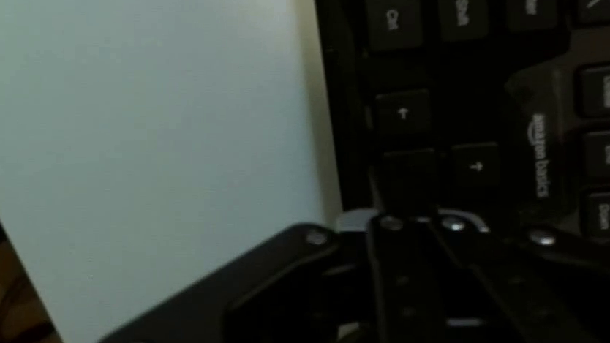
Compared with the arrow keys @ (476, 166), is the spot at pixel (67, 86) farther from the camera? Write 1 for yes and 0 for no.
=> 1
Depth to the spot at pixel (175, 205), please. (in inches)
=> 8.1 inches
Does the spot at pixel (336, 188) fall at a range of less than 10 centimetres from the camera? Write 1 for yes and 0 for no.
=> 0
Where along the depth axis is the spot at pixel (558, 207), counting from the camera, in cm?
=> 16.9 centimetres
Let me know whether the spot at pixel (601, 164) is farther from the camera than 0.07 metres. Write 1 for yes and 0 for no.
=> 1
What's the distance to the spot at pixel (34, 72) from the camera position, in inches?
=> 7.7 inches
